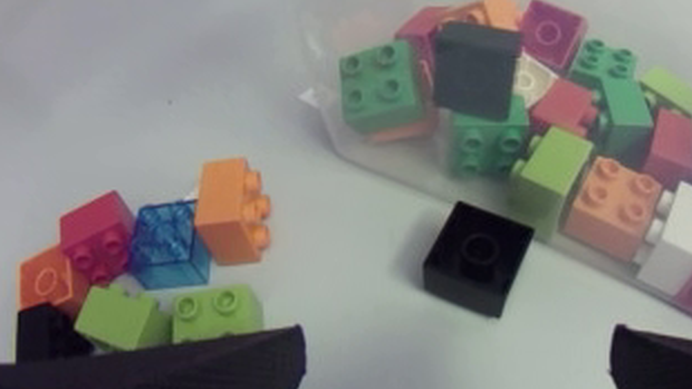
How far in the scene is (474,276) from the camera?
17.5cm

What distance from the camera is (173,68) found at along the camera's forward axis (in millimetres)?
311

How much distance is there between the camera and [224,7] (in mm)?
351

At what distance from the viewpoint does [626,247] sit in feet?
0.55

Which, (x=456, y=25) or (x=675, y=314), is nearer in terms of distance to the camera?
(x=456, y=25)

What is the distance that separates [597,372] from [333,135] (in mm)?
150

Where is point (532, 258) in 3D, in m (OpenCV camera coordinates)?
(0.075, 0.026, 0.196)

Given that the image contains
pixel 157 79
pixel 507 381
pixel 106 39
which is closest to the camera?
pixel 507 381

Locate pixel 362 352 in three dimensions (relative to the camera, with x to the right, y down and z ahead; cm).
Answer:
(0.5, 5.8, 18.2)

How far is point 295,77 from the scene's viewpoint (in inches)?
11.25

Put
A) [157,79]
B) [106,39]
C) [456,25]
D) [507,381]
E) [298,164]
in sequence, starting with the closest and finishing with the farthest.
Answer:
1. [456,25]
2. [507,381]
3. [298,164]
4. [157,79]
5. [106,39]

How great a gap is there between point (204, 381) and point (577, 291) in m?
0.16

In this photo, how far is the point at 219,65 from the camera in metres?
0.30

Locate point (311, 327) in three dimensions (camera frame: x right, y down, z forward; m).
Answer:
(-0.014, 0.051, 0.191)

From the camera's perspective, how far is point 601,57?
0.383 feet

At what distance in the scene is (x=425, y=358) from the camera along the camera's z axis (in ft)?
0.58

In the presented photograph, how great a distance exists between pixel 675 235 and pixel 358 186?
0.14m

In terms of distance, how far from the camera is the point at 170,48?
32.7 centimetres

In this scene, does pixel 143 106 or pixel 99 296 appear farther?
pixel 143 106

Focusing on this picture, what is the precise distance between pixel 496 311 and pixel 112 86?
0.28 meters

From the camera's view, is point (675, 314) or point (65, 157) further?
point (65, 157)

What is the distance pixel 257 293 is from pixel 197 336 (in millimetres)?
36

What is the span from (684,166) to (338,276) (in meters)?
0.14
